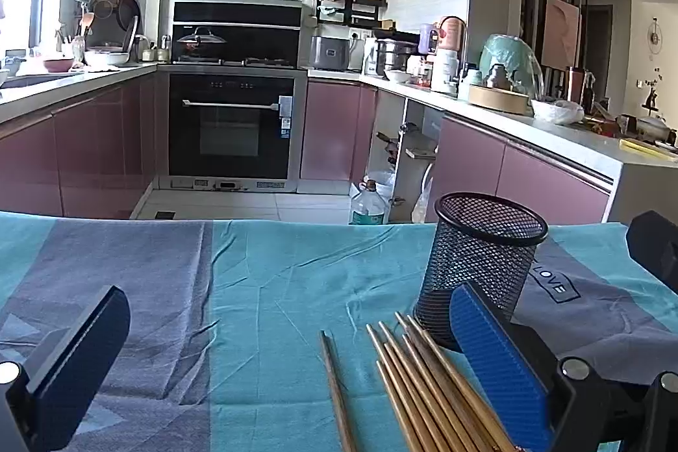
Edge to edge, how wide is the built-in oven seen at (236, 122)? Answer in feet. Number only.

2.7

What's the depth of the built-in oven seen at (236, 122) in this frame? Answer in feet. Number only.

7.7

